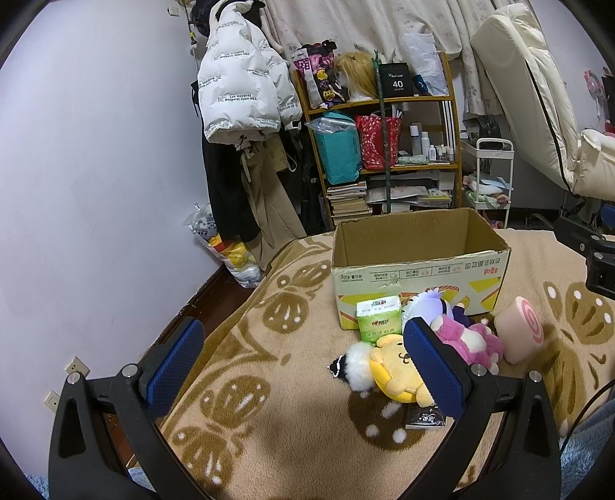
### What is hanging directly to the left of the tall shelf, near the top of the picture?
a white puffer jacket

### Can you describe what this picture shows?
Two dark gripper fingers with blue pads reach toward soft toys and an open carton on a patterned blanket, with hanging clothes and a cluttered shelf behind.

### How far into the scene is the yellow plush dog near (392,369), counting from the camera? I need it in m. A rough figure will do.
0.21 m

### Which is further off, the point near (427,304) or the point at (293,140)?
the point at (293,140)

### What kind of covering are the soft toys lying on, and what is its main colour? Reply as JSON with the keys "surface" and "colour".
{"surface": "blanket", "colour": "tan"}

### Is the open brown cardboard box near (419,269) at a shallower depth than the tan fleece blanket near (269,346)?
yes

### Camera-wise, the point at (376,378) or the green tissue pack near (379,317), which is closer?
the point at (376,378)

